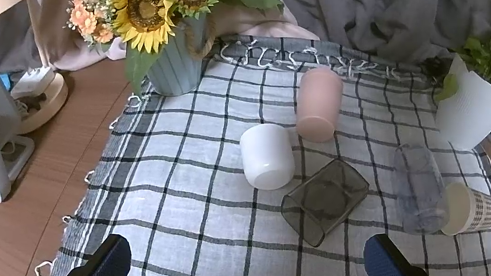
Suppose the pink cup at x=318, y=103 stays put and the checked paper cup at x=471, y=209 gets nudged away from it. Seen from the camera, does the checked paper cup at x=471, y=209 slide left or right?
right
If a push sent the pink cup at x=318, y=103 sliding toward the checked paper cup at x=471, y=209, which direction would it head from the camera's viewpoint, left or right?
right
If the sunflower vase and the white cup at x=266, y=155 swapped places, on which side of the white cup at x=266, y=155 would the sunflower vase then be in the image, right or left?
right
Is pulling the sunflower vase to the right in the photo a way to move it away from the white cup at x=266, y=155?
no
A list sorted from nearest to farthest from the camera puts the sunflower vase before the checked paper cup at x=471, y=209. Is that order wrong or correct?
wrong
